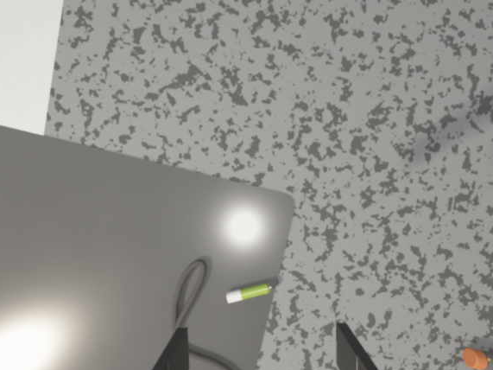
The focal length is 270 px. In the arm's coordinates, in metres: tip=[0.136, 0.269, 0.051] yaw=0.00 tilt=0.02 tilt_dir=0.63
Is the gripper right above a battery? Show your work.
Battery: at (249, 292)
Going straight down, the gripper lands at: (258, 270)
Error right in the image ≈ -0.010 m
Error up in the image ≈ -0.019 m
Image right, in the arm's axes = (cos(yaw), sin(yaw)) = (cos(0.00), sin(0.00)) = (1.000, 0.000)
Image up, in the arm's axes = (-sin(yaw), cos(yaw)) = (0.000, 1.000)
Move = error right × image right + error up × image up = -0.010 × (1.000, 0.000) + (-0.019) × (0.000, 1.000) = (-0.010, -0.019) m
Goal = tip + move = (0.136, 0.269) + (-0.010, -0.019) = (0.126, 0.250) m
Distance to move = √((-0.010)² + (-0.019)²) = 0.021 m
Lined up (within 0.02 m)? 0.021 ≥ 0.02, so no
